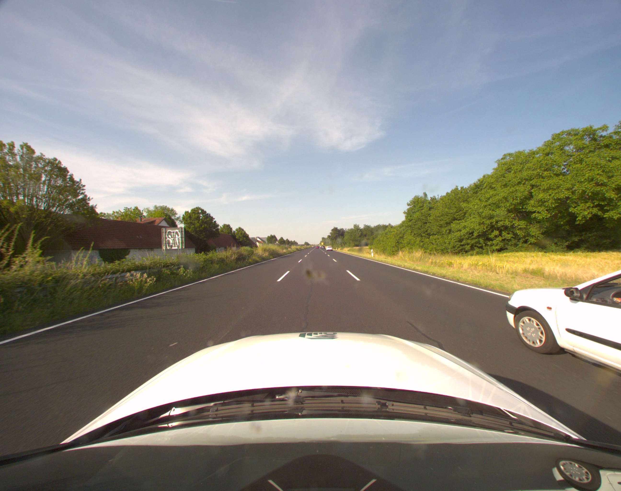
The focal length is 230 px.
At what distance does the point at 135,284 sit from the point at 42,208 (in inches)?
934

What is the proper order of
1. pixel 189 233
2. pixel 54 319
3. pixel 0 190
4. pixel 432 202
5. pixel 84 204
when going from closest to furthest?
pixel 54 319
pixel 0 190
pixel 84 204
pixel 432 202
pixel 189 233

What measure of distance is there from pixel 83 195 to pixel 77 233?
6011 millimetres

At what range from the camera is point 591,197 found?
695 inches

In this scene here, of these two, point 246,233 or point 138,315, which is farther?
point 246,233

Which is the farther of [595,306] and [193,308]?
[193,308]

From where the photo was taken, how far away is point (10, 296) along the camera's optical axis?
4975 mm

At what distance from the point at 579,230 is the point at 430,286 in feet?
85.0

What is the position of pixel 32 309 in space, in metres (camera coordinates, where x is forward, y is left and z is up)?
(5.22, 6.35, -1.44)

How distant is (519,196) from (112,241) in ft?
146

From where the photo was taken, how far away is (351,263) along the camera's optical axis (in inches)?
777

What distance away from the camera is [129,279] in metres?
8.39

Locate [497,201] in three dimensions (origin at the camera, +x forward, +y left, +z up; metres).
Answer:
(24.15, -18.92, 4.40)

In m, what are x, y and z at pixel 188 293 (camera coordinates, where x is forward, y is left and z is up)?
(7.92, 4.30, -1.64)

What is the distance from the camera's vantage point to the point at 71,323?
16.0 feet

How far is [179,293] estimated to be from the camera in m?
7.81

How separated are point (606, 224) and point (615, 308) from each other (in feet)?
88.8

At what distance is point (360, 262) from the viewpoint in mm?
20622

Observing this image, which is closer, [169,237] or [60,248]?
[60,248]

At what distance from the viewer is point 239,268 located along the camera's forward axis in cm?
1603

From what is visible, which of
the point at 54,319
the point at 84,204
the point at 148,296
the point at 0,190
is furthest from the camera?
the point at 84,204

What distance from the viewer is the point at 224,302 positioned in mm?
6389

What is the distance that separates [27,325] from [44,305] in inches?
43.6
